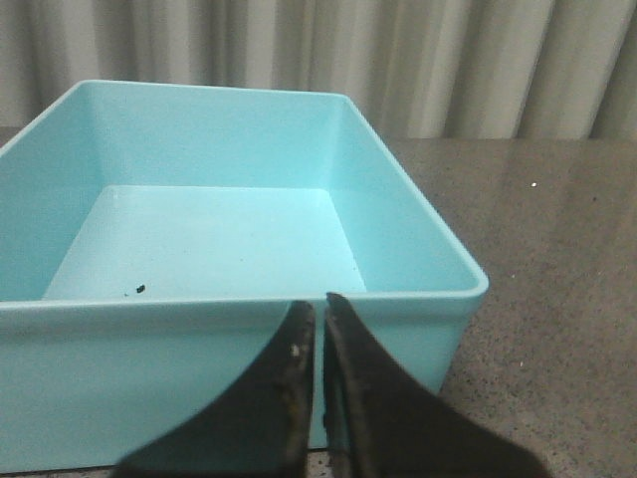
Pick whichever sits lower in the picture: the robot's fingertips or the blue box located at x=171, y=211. the robot's fingertips
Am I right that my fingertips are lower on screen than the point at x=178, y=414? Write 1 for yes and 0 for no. 0
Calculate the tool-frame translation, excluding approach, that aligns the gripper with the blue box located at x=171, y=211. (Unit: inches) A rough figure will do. 5 left, 3 down
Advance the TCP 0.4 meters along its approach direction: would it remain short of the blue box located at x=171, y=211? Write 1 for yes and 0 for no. 0
